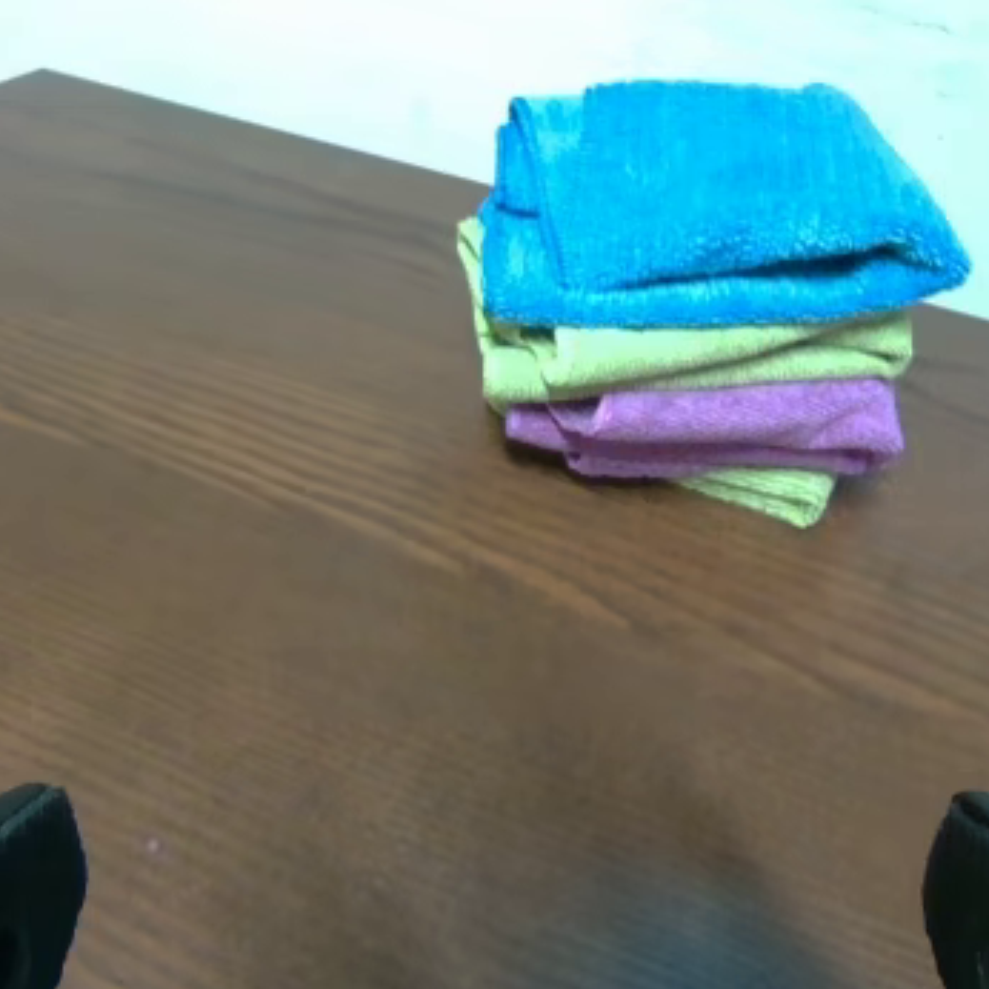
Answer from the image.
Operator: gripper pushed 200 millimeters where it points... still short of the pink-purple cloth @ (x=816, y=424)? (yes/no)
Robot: yes
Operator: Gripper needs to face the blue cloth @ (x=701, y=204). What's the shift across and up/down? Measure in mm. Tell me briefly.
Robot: I'd say 72 millimeters to the right and 25 millimeters up.
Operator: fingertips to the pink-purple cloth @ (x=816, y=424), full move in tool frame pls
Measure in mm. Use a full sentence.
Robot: Move 120 millimeters to the right, 52 millimeters down and 255 millimeters forward.
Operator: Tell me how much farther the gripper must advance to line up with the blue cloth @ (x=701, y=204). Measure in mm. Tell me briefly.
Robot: Looks like 267 millimeters.
